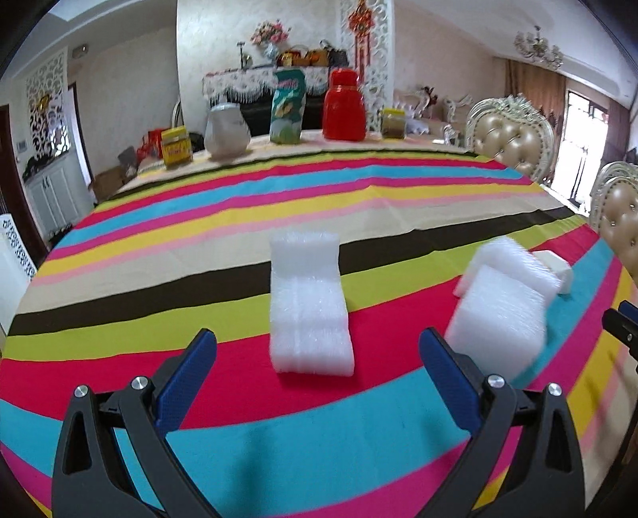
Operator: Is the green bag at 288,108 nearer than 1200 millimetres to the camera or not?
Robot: yes
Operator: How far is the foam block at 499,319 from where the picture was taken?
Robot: Approximately 122 millimetres.
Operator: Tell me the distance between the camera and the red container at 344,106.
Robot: Looks like 620 millimetres.
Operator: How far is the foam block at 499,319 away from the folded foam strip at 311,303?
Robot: About 125 millimetres apart.
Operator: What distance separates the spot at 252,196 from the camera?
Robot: Maybe 372 millimetres.
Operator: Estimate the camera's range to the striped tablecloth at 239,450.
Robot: Roughly 109 millimetres from the viewpoint.
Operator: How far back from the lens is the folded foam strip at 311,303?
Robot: Roughly 161 millimetres.
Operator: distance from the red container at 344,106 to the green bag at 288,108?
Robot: Just about 166 millimetres.
